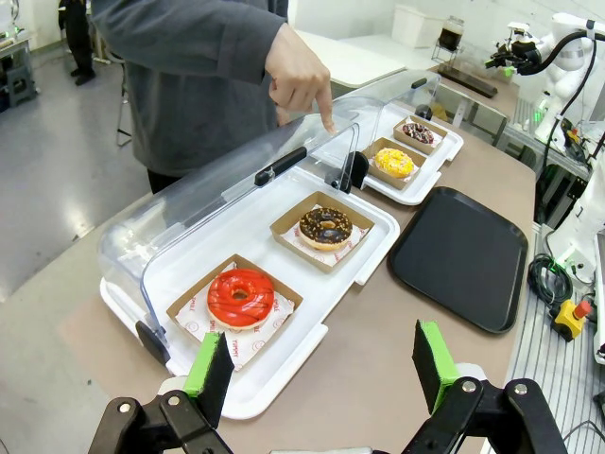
What's the 3D distance the tray located at (458, 255) to point (31, 50), in cm?
Approx. 559.8 cm

Depth ordering question: point (221, 56) in front of the tray located at (458, 255) relative to the camera?
Yes

In this photo, does point (31, 222) lie less than 80 cm from the point the shot was taken from?
No

which is deeper point (461, 230) or point (288, 74)
Point (461, 230)

Give me the direct distance from point (288, 74) to point (461, 230). I need it in cm.
Approx. 49.8 cm

